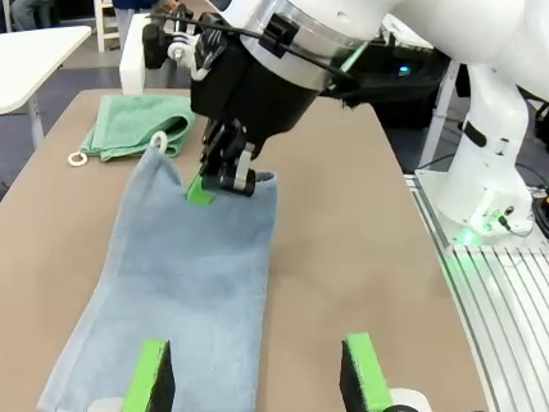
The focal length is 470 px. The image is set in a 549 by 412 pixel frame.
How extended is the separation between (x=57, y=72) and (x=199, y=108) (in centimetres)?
349.6

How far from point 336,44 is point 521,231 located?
0.69 meters

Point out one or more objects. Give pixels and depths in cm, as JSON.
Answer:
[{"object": "towel", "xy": [169, 290], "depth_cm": 49.0}]

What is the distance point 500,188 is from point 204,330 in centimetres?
62.1

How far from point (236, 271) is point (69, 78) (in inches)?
125.88

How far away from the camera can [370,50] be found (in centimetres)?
181.4

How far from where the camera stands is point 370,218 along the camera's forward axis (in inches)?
24.59

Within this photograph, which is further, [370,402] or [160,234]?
[160,234]

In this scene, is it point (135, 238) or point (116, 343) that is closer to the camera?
point (116, 343)

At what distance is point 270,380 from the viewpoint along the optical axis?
0.41m

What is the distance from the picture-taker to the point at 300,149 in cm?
75.2

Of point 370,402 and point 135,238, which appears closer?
point 370,402

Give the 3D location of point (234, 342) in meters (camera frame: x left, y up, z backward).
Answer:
(0.039, -0.134, -0.446)

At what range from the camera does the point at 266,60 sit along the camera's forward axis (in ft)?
0.98

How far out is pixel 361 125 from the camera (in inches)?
33.30

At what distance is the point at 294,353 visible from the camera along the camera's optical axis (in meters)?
0.44

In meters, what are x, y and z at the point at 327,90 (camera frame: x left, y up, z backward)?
(-0.039, 0.084, -0.330)

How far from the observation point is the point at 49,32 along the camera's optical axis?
4.180ft
